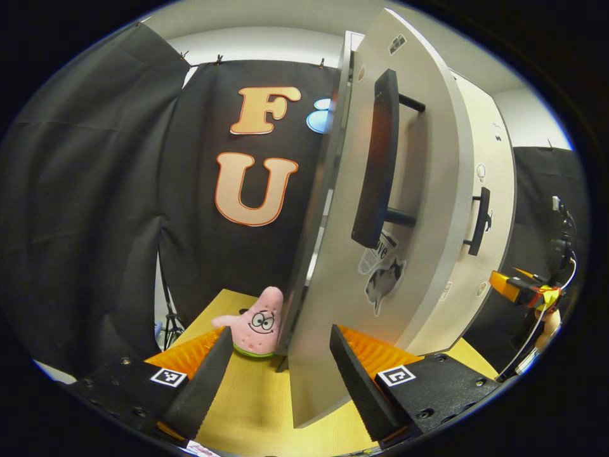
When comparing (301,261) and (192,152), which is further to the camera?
(192,152)

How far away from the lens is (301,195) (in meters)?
0.752

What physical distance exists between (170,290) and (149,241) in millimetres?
311

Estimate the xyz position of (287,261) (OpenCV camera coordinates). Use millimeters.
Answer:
(-69, 152, 801)

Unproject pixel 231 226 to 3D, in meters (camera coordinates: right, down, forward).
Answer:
(-0.295, -0.008, 0.782)

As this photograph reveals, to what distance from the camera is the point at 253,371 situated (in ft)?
1.236

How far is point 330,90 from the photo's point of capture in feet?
2.348

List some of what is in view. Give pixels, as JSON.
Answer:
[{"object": "handle", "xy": [377, 165]}]

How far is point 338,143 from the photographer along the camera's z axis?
0.999 feet

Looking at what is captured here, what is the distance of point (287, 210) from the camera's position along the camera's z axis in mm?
763

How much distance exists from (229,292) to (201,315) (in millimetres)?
239

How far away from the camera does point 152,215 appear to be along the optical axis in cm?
67.4

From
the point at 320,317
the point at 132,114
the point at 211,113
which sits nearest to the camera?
the point at 320,317

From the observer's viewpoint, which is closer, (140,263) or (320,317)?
(320,317)

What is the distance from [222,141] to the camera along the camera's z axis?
28.75 inches

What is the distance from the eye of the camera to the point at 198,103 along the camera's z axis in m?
0.691

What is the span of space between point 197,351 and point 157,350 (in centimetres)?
112.2

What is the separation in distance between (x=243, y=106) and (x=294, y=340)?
96.3 cm
